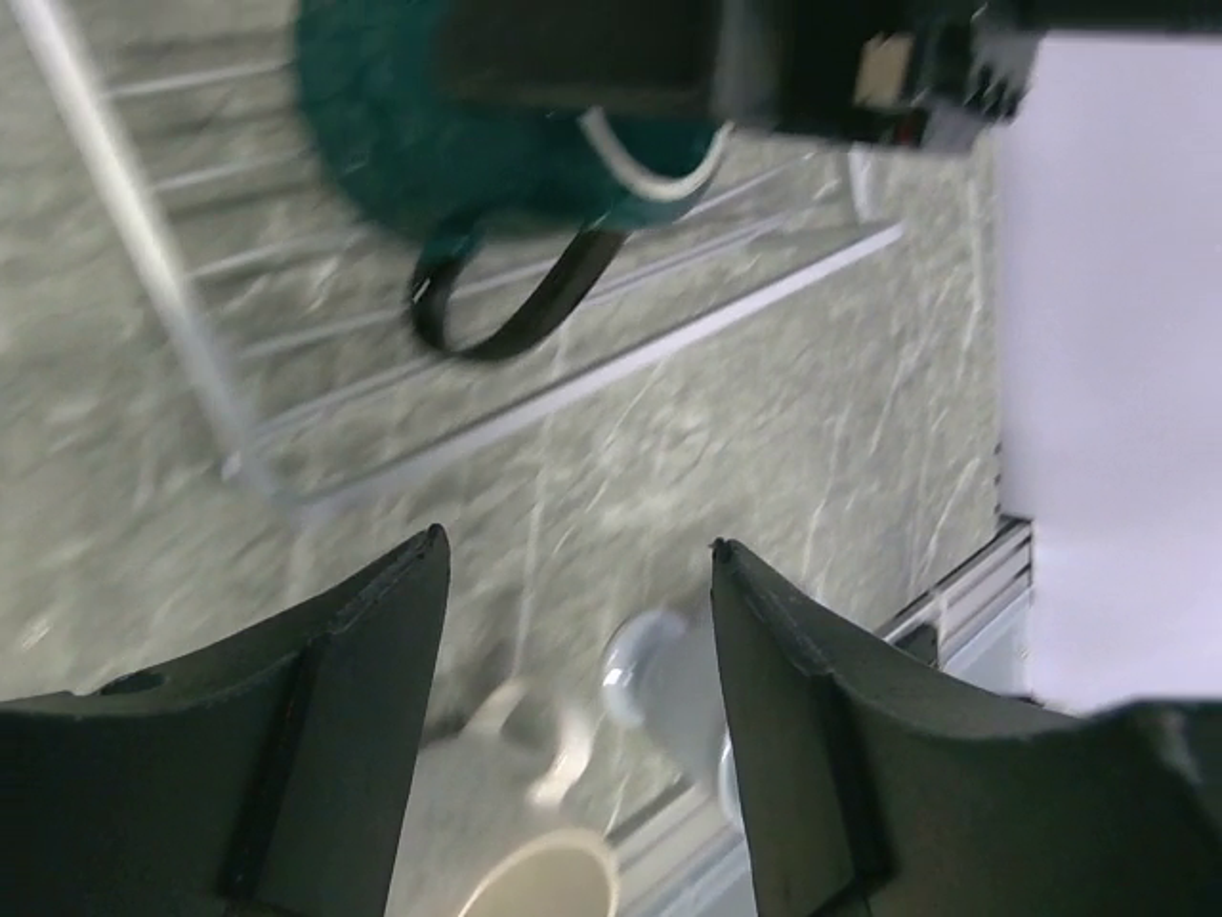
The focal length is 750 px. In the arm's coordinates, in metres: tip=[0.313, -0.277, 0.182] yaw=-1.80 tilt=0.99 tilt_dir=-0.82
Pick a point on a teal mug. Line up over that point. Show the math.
Teal mug: pixel (447, 172)
Spot straight below the gripper: (301, 466)
Gap right in the picture ≈ -0.004 m
Gap up in the picture ≈ 0.080 m
Picture right, in the arm's axes = (cos(yaw), sin(yaw)) = (cos(-1.80), sin(-1.80)) = (-0.227, -0.974)
Picture up, in the arm's axes = (-sin(yaw), cos(yaw)) = (0.974, -0.227)
Move = gap right × picture right + gap up × picture up = -0.004 × (-0.227, -0.974) + 0.080 × (0.974, -0.227) = (0.079, -0.014) m
New position = tip + move = (0.313, -0.277) + (0.079, -0.014) = (0.392, -0.291) m
Distance to move = √(0.079² + (-0.014)²) = 0.080 m
Lined up before moving (within 0.02 m)? 0.080 ≥ 0.02, so no
